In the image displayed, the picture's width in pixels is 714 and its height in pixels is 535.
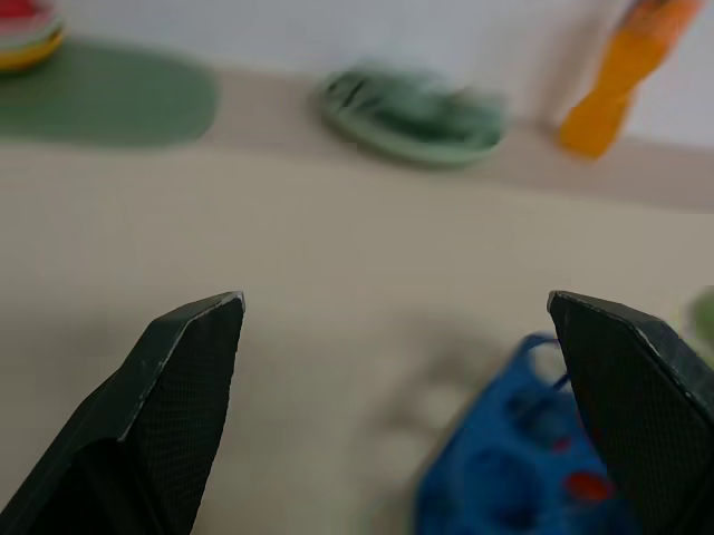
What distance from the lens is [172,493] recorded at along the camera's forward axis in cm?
6.5

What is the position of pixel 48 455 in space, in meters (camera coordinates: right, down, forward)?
(-0.040, 0.024, 0.057)

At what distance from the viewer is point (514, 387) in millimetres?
192

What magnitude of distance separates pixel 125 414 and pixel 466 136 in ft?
1.399

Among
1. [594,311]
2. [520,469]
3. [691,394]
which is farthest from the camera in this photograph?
[520,469]

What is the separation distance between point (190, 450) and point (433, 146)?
0.392m

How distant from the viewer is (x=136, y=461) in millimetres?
58

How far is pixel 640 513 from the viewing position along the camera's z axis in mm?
69

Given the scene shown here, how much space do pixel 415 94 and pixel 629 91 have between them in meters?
0.265

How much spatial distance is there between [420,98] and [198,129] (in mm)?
205

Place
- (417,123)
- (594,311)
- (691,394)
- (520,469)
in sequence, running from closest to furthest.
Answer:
(691,394) → (594,311) → (520,469) → (417,123)

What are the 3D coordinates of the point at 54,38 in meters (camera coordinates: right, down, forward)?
(-0.273, -0.208, 0.392)

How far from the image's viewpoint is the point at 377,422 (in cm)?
20.4

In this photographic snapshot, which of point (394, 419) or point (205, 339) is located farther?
point (394, 419)

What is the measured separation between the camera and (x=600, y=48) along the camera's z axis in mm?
542

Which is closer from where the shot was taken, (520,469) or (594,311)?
(594,311)

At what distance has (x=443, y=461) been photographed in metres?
0.170

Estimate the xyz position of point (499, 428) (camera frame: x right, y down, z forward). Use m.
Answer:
(0.057, 0.064, 0.178)

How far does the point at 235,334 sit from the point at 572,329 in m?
0.072

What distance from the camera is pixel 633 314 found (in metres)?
0.078

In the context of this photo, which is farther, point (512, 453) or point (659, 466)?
point (512, 453)

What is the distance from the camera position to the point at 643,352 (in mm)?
69
